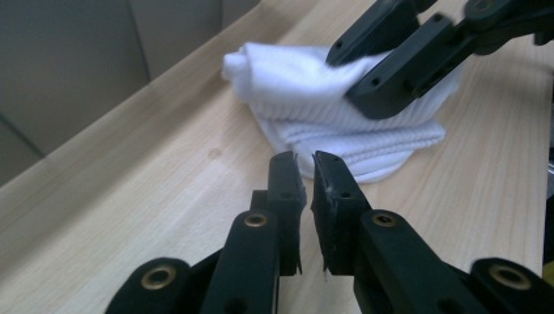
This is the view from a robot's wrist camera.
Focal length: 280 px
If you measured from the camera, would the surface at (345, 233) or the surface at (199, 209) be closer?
the surface at (345, 233)
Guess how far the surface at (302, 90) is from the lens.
94 millimeters
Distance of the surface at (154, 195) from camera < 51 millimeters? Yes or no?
no
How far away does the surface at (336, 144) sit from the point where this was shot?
115 millimeters
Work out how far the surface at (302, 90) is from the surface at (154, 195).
75 millimeters
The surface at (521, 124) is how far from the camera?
178 millimeters
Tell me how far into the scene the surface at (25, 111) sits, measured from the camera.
100 millimeters
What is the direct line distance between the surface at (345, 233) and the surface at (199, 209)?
69 millimeters
